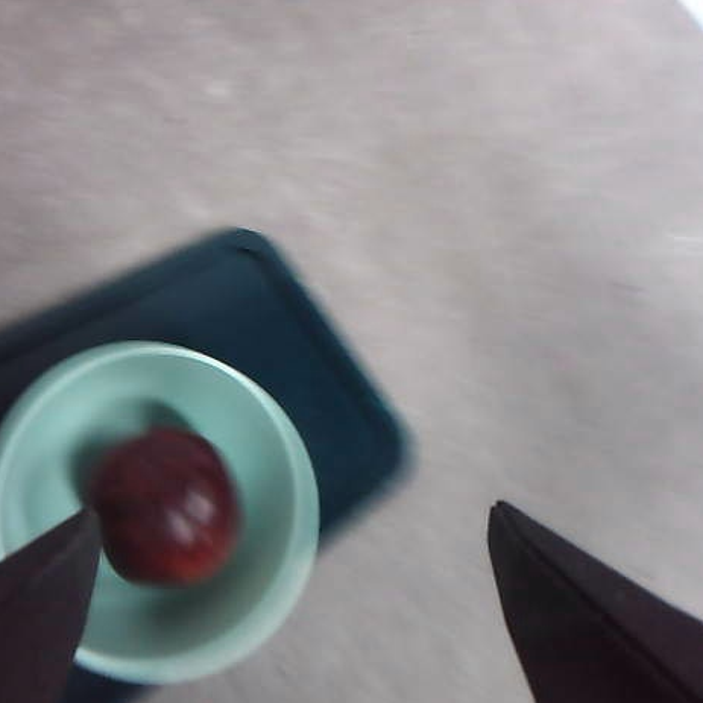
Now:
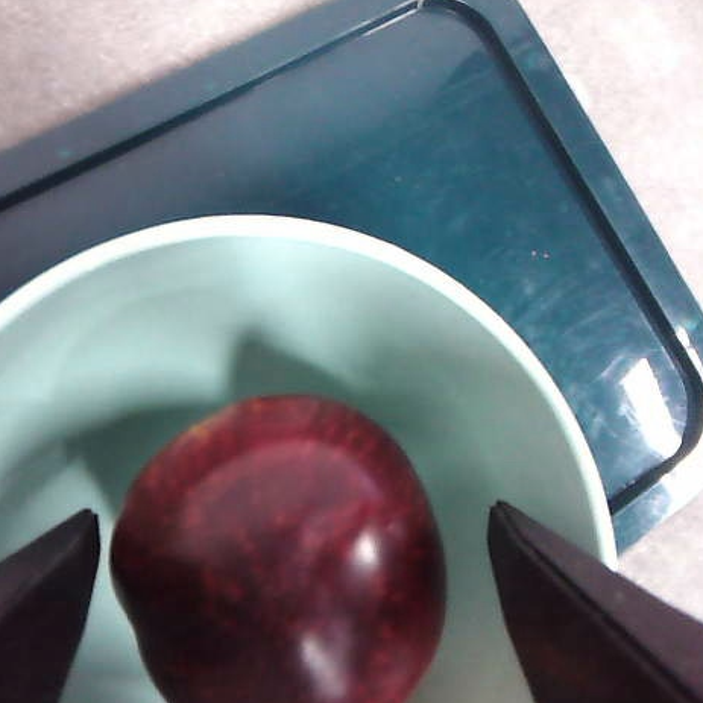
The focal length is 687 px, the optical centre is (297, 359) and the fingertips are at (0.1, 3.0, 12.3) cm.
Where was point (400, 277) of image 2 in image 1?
[223, 376]
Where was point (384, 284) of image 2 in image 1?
[217, 380]
